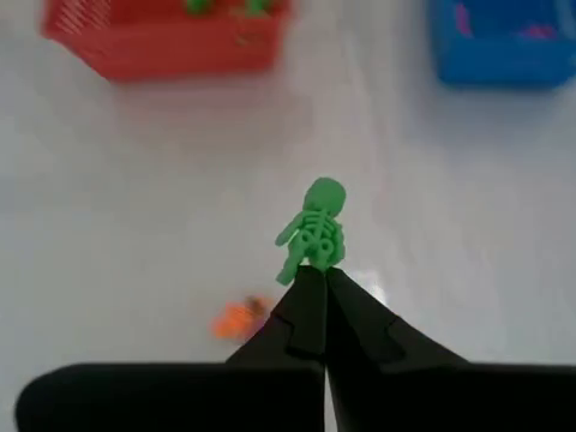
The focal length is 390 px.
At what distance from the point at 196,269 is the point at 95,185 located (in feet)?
0.313

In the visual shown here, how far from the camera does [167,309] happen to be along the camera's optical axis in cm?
23.8

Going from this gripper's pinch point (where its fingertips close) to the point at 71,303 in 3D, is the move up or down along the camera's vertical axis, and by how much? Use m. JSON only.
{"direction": "down", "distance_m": 0.035}

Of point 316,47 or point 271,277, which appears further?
point 316,47

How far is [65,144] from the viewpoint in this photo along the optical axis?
0.915ft

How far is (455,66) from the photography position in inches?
10.68

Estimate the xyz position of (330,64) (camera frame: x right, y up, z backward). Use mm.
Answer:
(33, 118, -303)

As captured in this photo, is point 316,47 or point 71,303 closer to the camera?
point 71,303

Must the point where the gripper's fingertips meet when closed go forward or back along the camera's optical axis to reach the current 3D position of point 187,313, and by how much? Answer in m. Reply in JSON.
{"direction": "forward", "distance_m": 0.128}

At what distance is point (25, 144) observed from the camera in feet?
0.915

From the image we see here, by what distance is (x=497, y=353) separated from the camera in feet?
0.756

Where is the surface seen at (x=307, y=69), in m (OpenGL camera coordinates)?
(0.015, 0.114, -0.302)

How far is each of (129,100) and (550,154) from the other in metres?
0.311

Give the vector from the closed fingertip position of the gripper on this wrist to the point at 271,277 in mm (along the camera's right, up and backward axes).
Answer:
(-20, -20, -136)

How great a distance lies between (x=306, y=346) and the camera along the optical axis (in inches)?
2.48

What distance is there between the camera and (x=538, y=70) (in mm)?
262

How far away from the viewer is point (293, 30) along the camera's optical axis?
1.032 feet

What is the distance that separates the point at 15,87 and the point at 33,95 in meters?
0.018

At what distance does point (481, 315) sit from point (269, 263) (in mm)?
135

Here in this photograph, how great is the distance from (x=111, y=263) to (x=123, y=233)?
0.82 inches

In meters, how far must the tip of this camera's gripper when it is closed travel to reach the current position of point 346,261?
0.144

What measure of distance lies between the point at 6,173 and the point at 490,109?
1.159ft

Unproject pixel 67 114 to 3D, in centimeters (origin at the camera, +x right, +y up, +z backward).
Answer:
(-16.5, 7.6, -28.8)

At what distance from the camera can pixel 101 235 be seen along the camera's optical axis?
254mm
